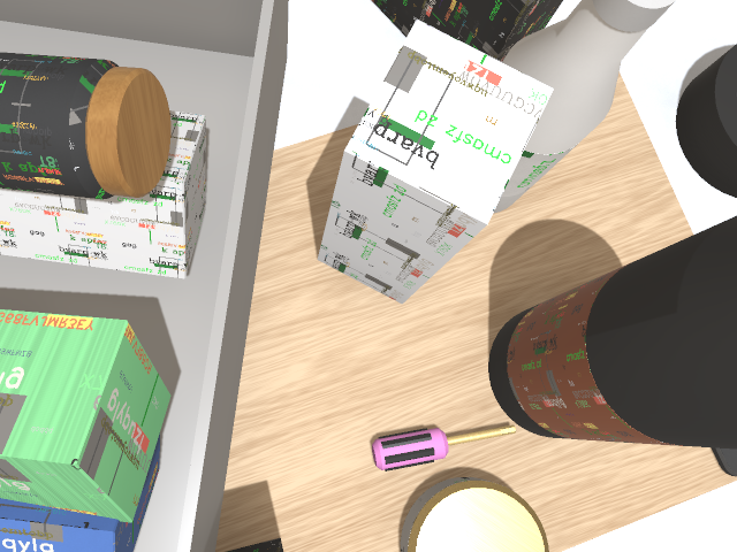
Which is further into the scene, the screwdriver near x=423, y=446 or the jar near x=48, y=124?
The screwdriver.
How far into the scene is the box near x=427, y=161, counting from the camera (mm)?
~292 millimeters.
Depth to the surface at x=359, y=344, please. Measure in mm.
~478 millimeters.
